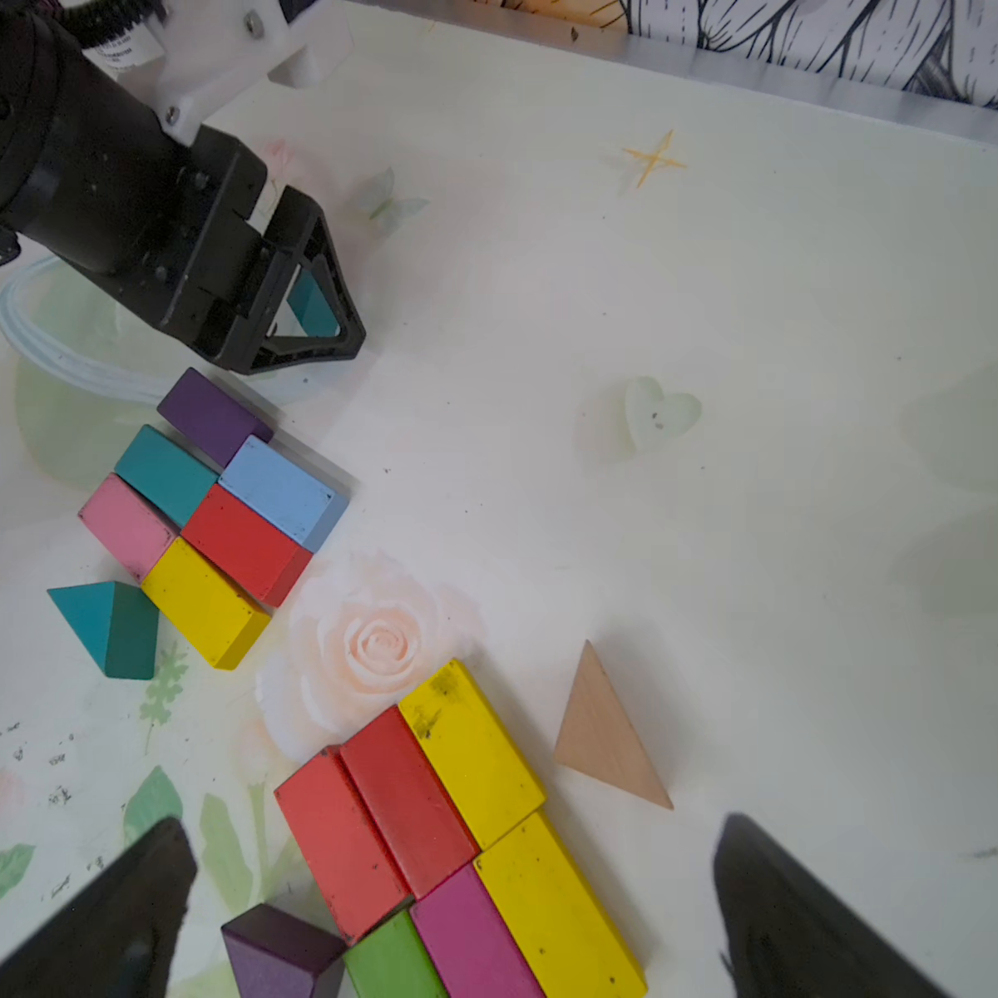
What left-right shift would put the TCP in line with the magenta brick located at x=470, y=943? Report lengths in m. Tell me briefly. 0.006m right or so.
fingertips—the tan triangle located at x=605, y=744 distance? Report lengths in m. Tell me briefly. About 0.111m.
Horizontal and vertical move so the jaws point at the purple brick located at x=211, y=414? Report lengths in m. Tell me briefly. 0.125m left and 0.006m up in the end effector's frame.
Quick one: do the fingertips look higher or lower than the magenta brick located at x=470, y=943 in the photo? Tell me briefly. The fingertips are higher in the photo.
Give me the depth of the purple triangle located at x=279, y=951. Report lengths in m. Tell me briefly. I'd say 0.199m.
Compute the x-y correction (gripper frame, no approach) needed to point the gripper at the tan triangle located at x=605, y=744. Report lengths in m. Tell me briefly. Go 0.052m right and 0.061m down.
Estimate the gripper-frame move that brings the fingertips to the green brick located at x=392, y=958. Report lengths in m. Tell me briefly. Move the gripper 0.022m left, 0.132m down and 0.051m forward.
